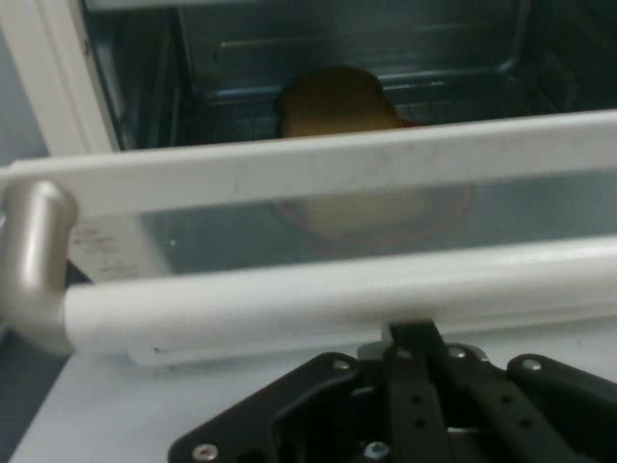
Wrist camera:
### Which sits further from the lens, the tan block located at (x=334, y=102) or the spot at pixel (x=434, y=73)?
It's the spot at pixel (x=434, y=73).

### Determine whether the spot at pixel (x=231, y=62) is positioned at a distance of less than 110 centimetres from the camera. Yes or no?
yes

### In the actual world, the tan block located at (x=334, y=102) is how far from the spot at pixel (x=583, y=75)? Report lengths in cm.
Looks like 24.8 centimetres.

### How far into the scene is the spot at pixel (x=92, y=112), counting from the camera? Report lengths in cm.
Around 28.6 centimetres.

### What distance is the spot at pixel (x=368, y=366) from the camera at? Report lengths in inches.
The camera is 5.4 inches from the spot at pixel (x=368, y=366).

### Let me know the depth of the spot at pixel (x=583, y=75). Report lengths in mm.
Close to 537 millimetres.

